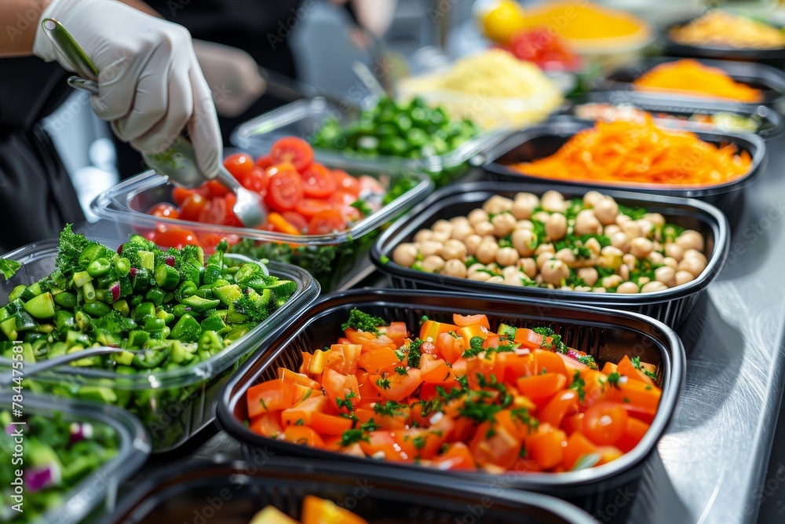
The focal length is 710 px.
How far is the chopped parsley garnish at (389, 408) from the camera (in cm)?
135.3
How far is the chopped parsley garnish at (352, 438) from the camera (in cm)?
127.2
